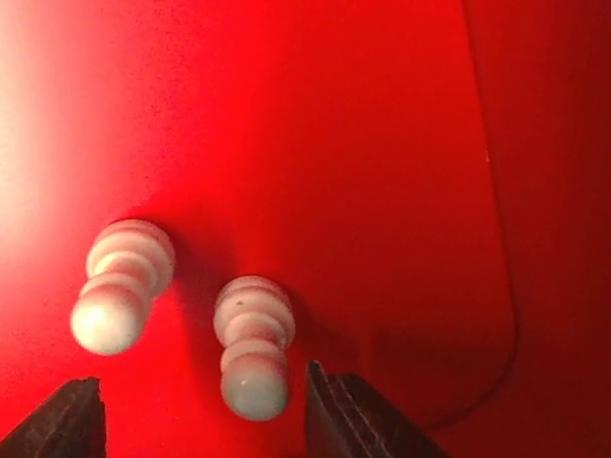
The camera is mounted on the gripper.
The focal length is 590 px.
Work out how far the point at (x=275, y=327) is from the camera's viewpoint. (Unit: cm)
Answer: 10.7 cm
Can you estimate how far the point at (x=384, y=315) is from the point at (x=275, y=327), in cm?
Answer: 2.6 cm
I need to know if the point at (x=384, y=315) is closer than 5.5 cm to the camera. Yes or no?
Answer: No
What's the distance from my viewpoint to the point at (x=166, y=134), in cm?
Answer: 10.3 cm
